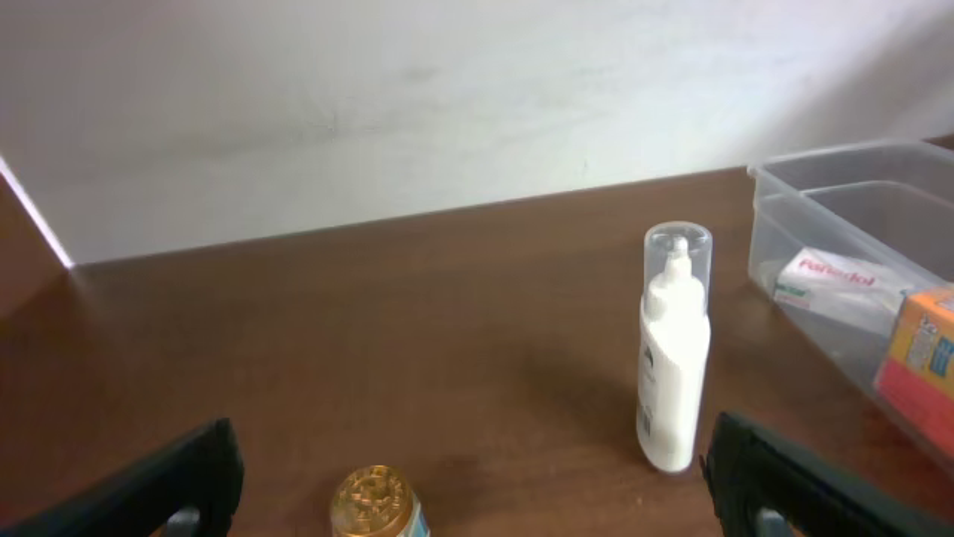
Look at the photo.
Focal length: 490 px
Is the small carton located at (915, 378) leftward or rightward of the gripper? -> right
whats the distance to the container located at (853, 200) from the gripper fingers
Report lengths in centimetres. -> 44.5
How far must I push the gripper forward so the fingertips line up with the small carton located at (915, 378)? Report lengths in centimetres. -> 13.9
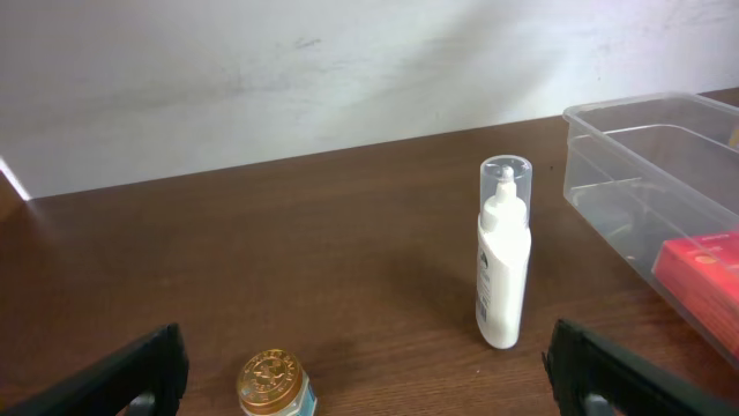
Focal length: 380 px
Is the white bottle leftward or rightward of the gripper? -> right
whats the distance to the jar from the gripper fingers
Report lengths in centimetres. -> 15.3
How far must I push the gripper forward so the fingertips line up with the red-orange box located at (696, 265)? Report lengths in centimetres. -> 14.2
